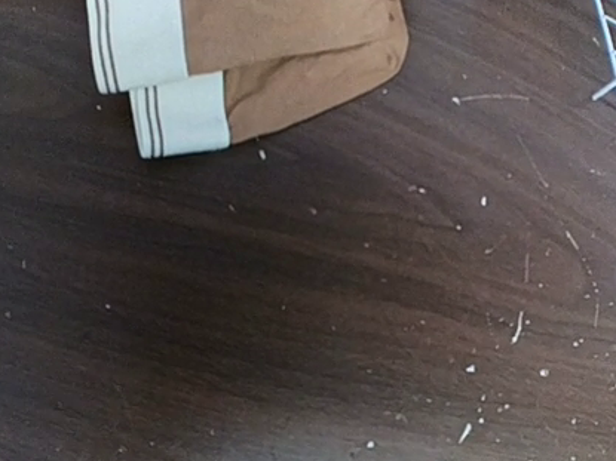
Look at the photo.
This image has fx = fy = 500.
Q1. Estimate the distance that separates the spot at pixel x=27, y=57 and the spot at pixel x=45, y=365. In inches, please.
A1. It comes to 5.3 inches.

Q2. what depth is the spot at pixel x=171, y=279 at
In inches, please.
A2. The depth is 7.4 inches.

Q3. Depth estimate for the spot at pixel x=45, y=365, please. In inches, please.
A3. That's 6.5 inches.

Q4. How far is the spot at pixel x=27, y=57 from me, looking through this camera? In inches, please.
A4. It's 7.6 inches away.

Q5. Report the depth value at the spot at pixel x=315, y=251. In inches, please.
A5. I'd estimate 8.1 inches.

